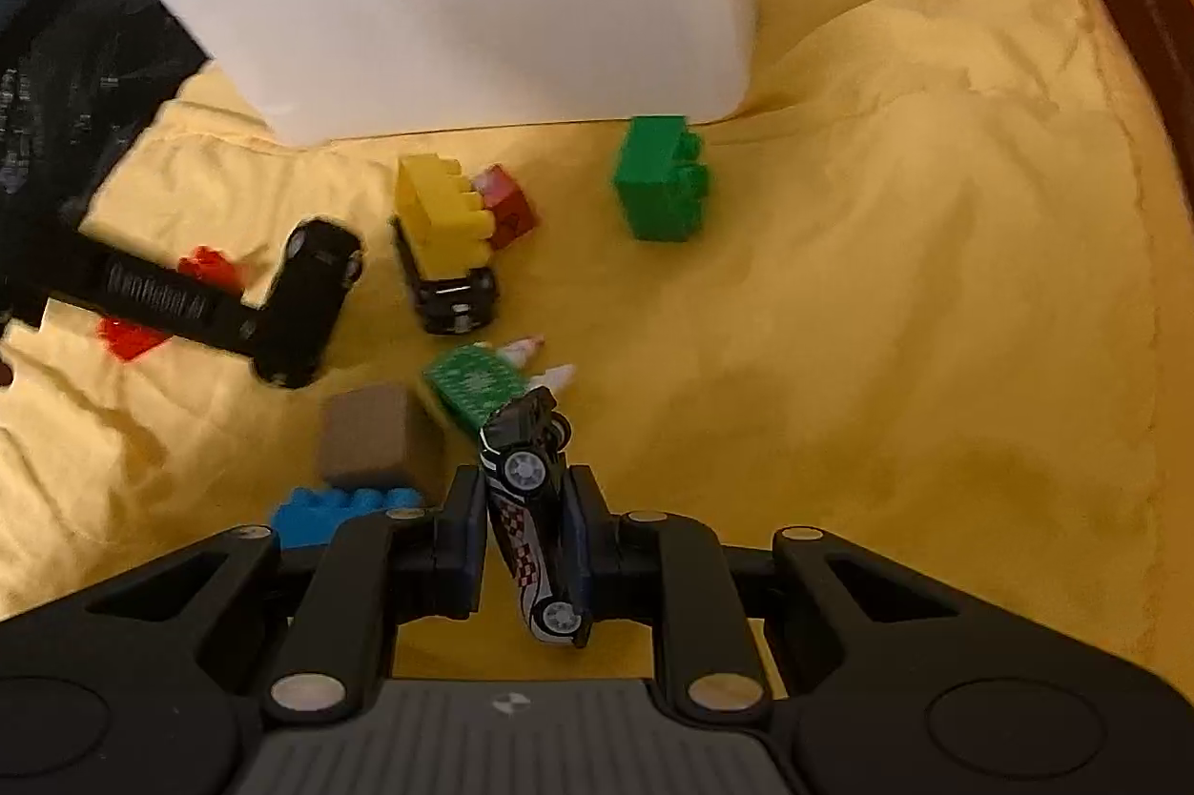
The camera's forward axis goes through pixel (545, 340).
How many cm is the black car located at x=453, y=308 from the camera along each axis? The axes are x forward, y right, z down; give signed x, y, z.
24.0, -2.4, -0.4
